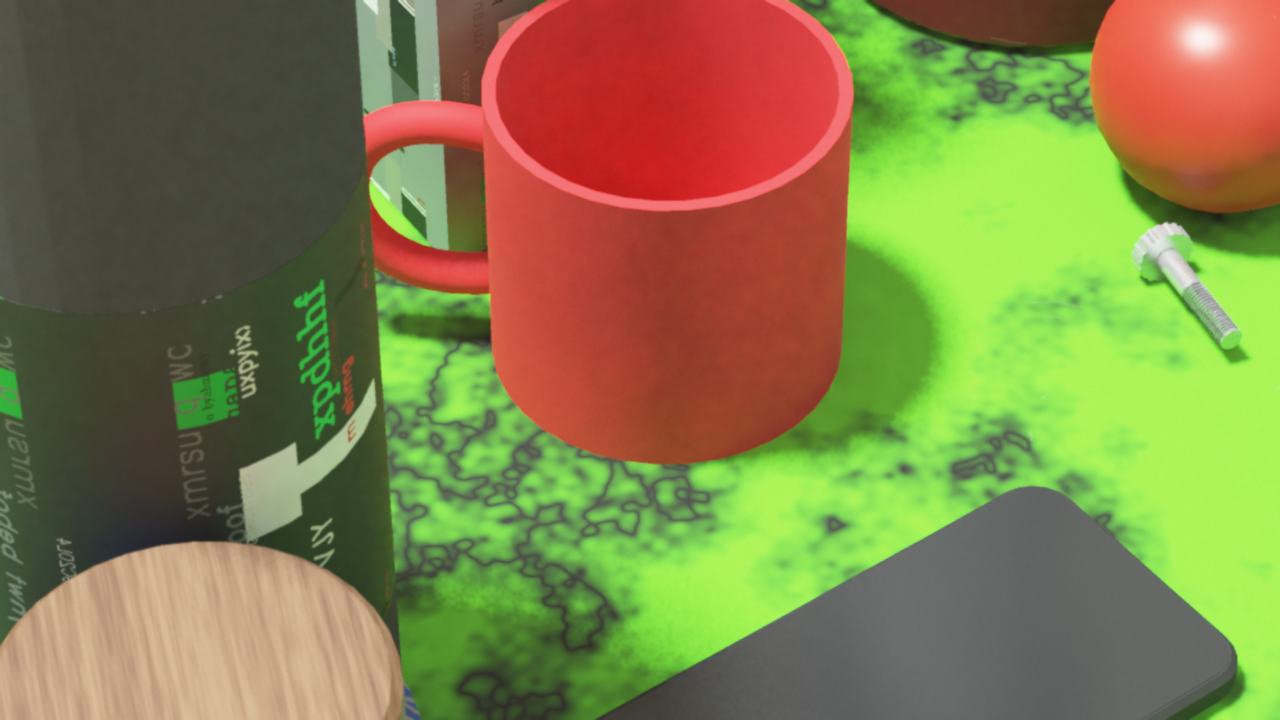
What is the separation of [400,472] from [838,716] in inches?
4.93

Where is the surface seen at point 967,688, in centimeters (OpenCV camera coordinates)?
(6.9, 6.9, 81.9)

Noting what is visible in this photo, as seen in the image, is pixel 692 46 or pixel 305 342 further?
pixel 692 46

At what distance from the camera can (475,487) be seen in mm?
874

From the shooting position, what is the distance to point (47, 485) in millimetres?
722

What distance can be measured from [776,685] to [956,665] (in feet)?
0.127

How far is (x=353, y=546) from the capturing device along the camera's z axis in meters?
0.761

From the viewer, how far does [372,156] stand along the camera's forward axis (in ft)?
2.852

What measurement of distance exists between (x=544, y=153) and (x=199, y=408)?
21.0 cm

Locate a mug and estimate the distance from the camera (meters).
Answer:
(646,279), 0.840 meters

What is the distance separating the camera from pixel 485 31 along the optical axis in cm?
88.6

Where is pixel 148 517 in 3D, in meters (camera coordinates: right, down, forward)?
(-0.092, 0.029, 0.724)

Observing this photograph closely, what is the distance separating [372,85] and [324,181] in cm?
22.9

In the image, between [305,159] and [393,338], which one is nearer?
[305,159]

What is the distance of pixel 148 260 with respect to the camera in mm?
680

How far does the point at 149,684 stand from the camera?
0.693 metres

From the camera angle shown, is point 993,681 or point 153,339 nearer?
point 153,339

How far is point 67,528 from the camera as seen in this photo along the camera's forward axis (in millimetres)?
729
